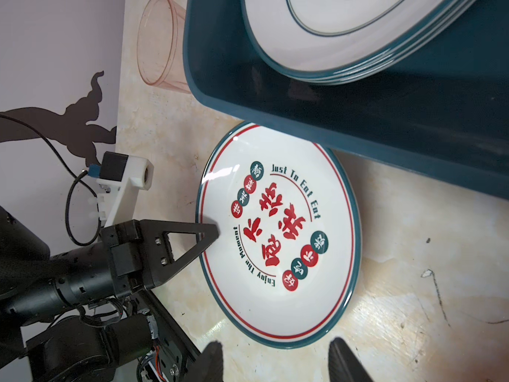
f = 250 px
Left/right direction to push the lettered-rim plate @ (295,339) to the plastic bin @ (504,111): right.
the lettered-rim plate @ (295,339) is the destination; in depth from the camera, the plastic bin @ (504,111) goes farther
